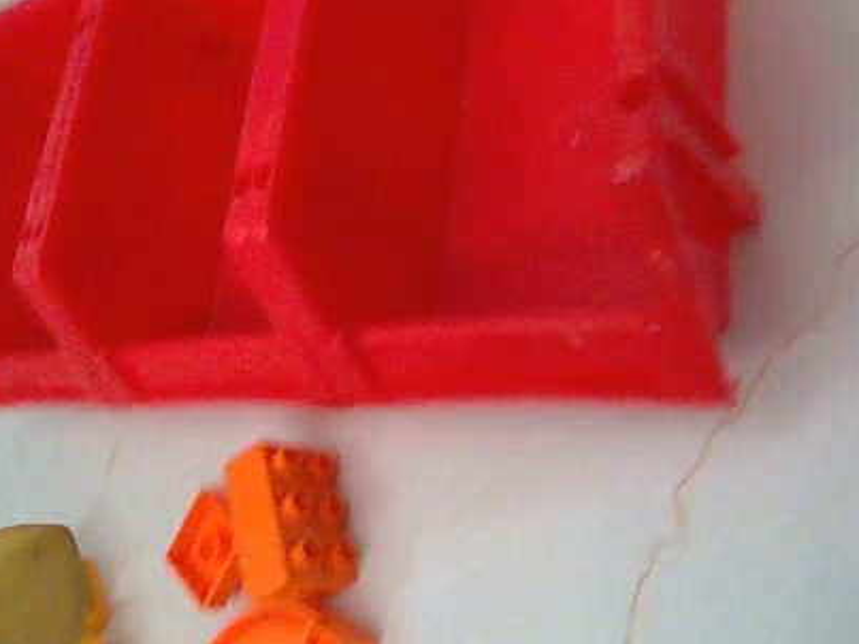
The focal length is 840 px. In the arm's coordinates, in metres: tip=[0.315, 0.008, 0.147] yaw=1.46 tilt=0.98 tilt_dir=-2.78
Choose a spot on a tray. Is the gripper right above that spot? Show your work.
Tray: pixel (512, 363)
Where the gripper would land: (811, 581)
Offset right in the image ≈ -0.058 m
Offset up in the image ≈ 0.053 m
Image right, in the arm's axes = (cos(yaw), sin(yaw)) = (cos(1.46), sin(1.46)) = (0.111, 0.994)
Image up, in the arm's axes = (-sin(yaw), cos(yaw)) = (-0.994, 0.111)
Move = offset right · image right + offset up · image up = -0.058 · (0.111, 0.994) + 0.053 · (-0.994, 0.111) = (-0.059, -0.052) m
New position = tip + move = (0.315, 0.008) + (-0.059, -0.052) = (0.256, -0.044) m
Length of the move = √((-0.059)² + (-0.052)²) = 0.079 m
Lined up (within 0.02 m)? 0.079 ≥ 0.02, so no
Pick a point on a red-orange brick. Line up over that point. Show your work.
Red-orange brick: pixel (288, 514)
Where the gripper would land: (811, 581)
Offset right in the image ≈ -0.150 m
Offset up in the image ≈ 0.021 m
Image right, in the arm's axes = (cos(yaw), sin(yaw)) = (cos(1.46), sin(1.46)) = (0.111, 0.994)
Image up, in the arm's axes = (-sin(yaw), cos(yaw)) = (-0.994, 0.111)
Move = offset right · image right + offset up · image up = -0.150 · (0.111, 0.994) + 0.021 · (-0.994, 0.111) = (-0.038, -0.147) m
New position = tip + move = (0.315, 0.008) + (-0.038, -0.147) = (0.277, -0.139) m
Length of the move = √((-0.038)² + (-0.147)²) = 0.152 m
Already lined up (within 0.02 m)? 0.152 ≥ 0.02, so no
